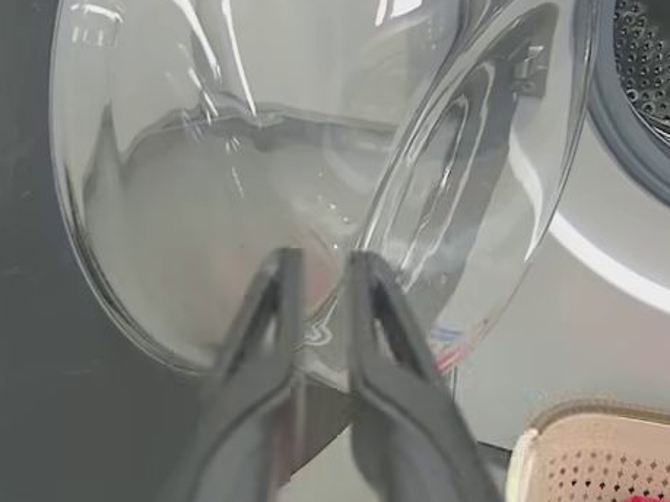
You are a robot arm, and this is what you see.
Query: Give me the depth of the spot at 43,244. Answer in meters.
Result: The depth is 0.233 meters.
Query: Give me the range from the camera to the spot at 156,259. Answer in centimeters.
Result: The spot at 156,259 sits about 25.7 centimeters away.
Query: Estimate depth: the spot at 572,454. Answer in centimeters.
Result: It's 61.3 centimeters away.
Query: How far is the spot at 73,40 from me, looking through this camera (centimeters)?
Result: Depth: 21.4 centimeters.
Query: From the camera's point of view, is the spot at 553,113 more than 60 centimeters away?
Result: Nope.
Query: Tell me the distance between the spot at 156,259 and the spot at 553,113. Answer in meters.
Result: Close to 0.218 meters.
